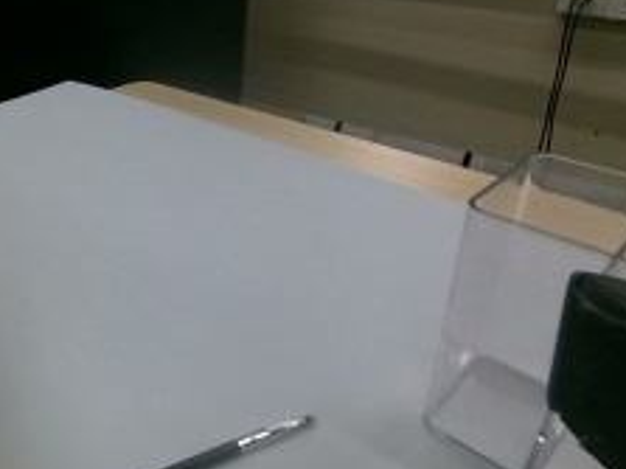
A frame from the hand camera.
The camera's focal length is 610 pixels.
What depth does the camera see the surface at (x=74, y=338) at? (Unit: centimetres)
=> about 28.3 centimetres
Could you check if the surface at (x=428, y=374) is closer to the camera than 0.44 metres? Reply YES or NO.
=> YES
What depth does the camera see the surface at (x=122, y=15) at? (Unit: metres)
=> about 1.078 metres
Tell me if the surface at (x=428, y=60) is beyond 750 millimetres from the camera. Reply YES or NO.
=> YES
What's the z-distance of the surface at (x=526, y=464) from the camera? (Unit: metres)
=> about 0.233 metres
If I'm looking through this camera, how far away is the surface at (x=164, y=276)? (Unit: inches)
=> about 13.1 inches
